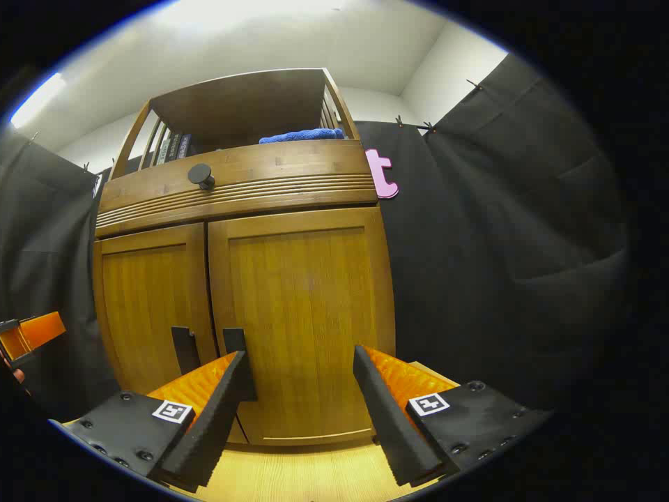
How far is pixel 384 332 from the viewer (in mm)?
316

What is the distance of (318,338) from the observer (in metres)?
0.305

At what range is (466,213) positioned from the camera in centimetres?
89.4

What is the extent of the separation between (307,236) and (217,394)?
0.895 feet

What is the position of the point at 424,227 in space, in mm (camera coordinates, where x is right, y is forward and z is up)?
(403, 927, 116)

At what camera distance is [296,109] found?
60.6 cm

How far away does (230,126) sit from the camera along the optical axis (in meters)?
0.612

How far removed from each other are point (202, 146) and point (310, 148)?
61.5cm

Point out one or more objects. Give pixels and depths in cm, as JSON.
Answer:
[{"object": "shut cabinet", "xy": [243, 293], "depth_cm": 29.8}]

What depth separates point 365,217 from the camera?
0.341 m

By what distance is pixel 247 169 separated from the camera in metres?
0.334

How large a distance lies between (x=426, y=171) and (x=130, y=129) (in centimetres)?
120.6

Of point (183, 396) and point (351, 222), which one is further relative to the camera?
point (351, 222)

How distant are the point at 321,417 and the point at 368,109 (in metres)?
1.654

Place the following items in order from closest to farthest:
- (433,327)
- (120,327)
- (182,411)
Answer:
(182,411) → (120,327) → (433,327)

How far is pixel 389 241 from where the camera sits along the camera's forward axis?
911 millimetres

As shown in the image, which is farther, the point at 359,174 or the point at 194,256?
the point at 359,174

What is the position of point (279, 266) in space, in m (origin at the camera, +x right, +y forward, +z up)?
(-0.078, 0.313, -0.026)
